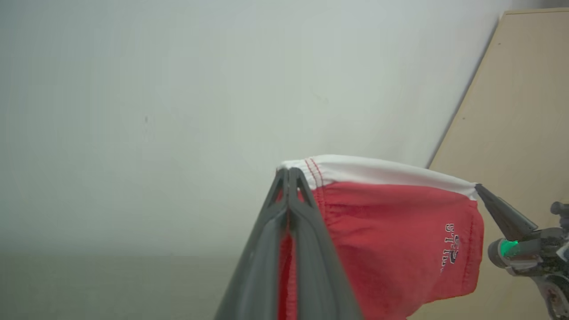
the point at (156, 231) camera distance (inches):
22.2
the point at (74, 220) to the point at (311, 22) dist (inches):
28.4
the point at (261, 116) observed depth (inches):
24.9
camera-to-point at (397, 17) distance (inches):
28.4
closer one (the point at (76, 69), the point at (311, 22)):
point at (76, 69)
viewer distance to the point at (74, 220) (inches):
17.7
